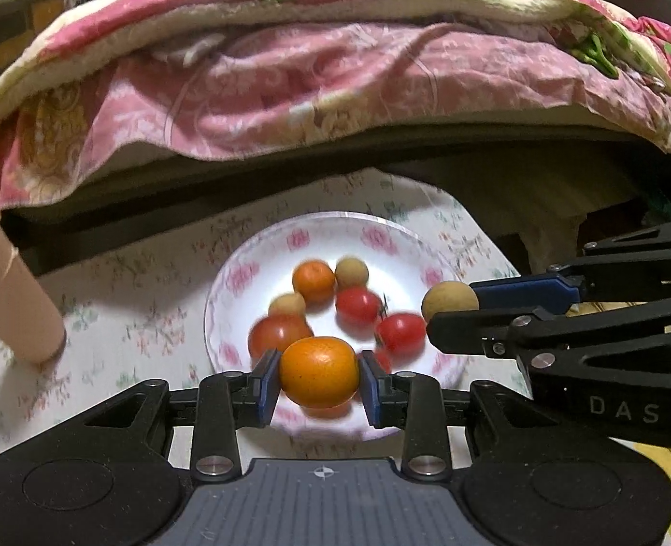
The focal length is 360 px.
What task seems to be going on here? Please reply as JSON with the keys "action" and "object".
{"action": "gripping or moving", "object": "small orange fruit"}
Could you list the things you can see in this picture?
I can see black gripper jaws, small orange fruits, red tomatoes, small tan round items, a white plate with pink flowers, a floral tablecloth, a pink patterned cloth and part of a beige cylindrical object.
Measure how far the tangerine near [320, 371] and pixel [348, 179] are from each other. Use inches.
Somewhere around 8.3 inches.
How far does the camera sit from pixel [200, 304] (inches)?
Estimated at 10.7 inches.
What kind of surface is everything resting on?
A white floral-patterned tablecloth
Please give distance of pixel [245, 56] from the floral plate near [247, 258]. Use inches.
I'd say 6.3 inches.
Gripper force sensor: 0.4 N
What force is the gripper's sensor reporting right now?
0.4 N
camera to pixel [114, 54] distance pls
Use inches.
About 7.6 inches.
